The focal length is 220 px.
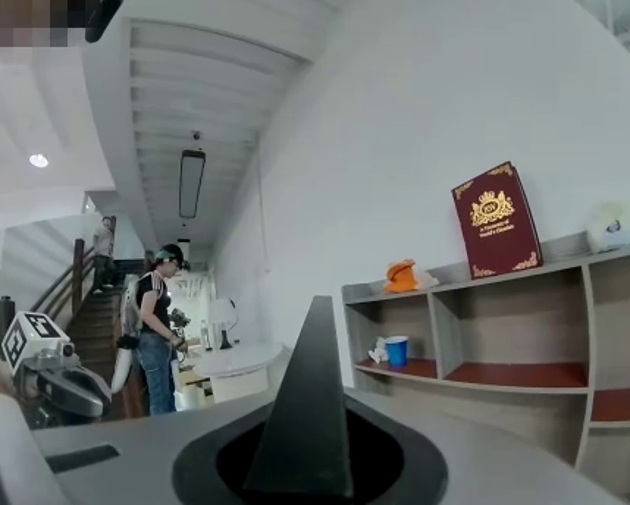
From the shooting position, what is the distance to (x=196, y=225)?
11.626 feet

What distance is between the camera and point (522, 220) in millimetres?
340

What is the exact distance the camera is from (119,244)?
4544 mm

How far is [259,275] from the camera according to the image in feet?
6.067

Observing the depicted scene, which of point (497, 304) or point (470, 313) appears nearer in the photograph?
point (497, 304)

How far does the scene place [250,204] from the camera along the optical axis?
211.8 centimetres

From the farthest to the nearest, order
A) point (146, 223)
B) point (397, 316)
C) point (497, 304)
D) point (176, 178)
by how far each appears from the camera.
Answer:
point (146, 223)
point (176, 178)
point (397, 316)
point (497, 304)

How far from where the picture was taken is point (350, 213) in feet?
2.975

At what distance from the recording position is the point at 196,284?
12.567 feet

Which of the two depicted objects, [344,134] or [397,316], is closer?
[397,316]

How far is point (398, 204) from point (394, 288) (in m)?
0.293

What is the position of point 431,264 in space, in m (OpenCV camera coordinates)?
(0.335, 0.031, 0.594)

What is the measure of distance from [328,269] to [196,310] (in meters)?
3.597

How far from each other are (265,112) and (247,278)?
5.052ft

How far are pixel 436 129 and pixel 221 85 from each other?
5.414 ft

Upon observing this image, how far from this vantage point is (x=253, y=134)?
201.4cm

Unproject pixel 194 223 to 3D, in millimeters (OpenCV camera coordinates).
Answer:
(-2008, -511, 3485)

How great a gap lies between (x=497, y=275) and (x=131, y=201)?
332.4 centimetres

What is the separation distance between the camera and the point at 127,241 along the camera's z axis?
4649 mm

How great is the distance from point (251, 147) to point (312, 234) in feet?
5.066

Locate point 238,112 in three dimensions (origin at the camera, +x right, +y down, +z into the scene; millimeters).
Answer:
(-652, -1217, 1731)

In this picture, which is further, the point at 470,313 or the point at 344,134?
the point at 344,134

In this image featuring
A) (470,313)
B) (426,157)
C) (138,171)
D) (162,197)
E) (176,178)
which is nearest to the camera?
(470,313)
